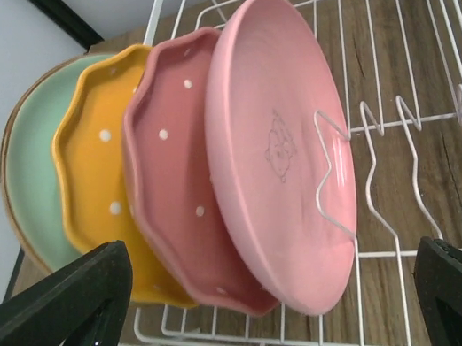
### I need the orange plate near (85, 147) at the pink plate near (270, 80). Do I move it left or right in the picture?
Right

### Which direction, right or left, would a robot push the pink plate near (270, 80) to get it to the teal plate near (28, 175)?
Left

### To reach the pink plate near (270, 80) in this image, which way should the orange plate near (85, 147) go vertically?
Up

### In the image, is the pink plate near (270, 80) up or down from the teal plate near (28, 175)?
Up

